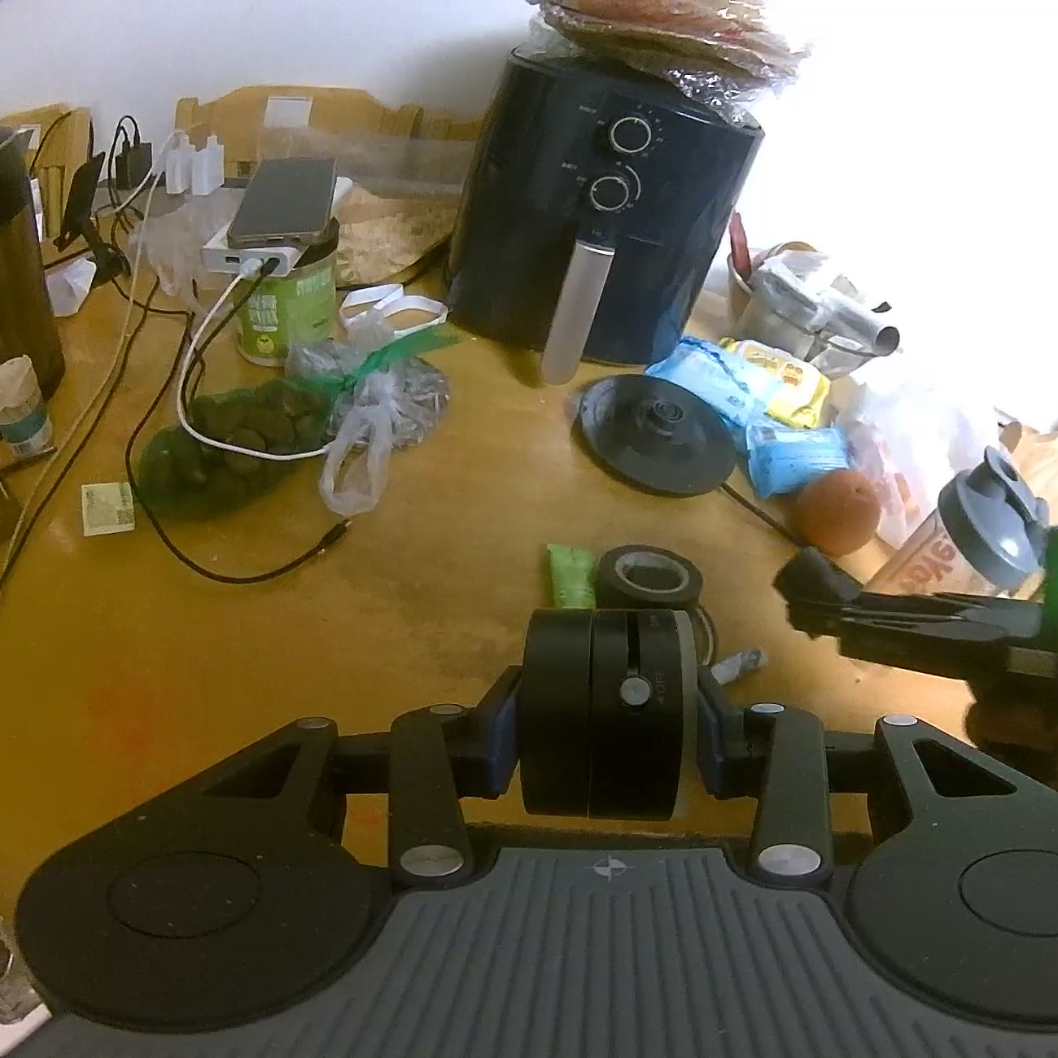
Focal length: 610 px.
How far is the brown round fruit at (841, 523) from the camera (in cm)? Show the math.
Physical size: about 7.4 cm
Endpoints: (818, 477), (855, 550)
Size in the image = sqrt((855 - 818)^2 + (550 - 477)^2) = 82 px
Depth = focal length * physical size / size in the image = 610 * 7.4 / 82 = 55.0 cm
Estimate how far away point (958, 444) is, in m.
0.576
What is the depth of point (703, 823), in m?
0.356
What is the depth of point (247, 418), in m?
0.371
